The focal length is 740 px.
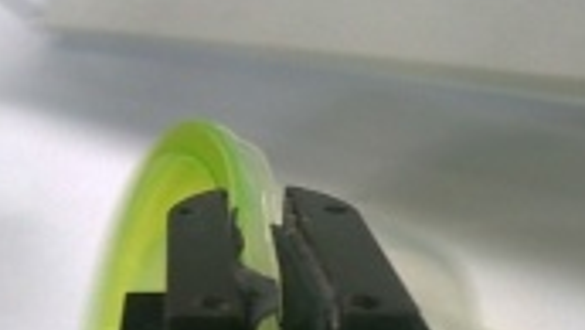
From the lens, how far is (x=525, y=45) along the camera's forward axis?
7.91 inches

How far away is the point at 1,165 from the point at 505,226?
10.37 inches

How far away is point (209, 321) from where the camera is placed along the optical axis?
0.078 m

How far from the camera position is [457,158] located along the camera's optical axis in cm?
21.5

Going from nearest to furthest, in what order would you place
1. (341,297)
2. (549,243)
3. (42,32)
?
(341,297), (549,243), (42,32)

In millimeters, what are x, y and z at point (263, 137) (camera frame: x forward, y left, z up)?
(263, 11, 9)

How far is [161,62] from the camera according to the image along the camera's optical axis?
12.67 inches

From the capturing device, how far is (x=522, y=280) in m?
0.188

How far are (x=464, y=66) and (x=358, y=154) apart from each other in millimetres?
44

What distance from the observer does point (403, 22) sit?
23.0cm

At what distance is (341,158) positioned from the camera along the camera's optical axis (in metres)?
0.239

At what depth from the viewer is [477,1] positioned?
217 mm

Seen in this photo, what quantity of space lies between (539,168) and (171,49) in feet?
0.574

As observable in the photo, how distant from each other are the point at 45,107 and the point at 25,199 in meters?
0.053

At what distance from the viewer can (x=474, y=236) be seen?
200 mm

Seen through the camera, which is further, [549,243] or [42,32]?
[42,32]

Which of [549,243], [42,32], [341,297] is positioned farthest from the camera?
[42,32]

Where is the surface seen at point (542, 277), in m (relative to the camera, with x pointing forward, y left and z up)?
(0.186, -0.059, -0.027)

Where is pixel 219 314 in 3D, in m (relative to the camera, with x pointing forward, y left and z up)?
(0.078, 0.008, -0.016)

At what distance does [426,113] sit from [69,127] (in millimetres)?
185

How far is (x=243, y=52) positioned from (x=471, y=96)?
0.293ft
